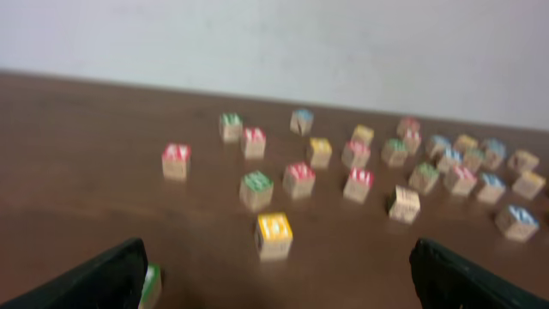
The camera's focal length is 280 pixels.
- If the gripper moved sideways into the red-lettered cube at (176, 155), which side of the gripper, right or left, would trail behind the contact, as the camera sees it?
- right
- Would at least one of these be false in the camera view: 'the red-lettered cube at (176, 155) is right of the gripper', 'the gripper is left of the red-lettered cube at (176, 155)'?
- yes
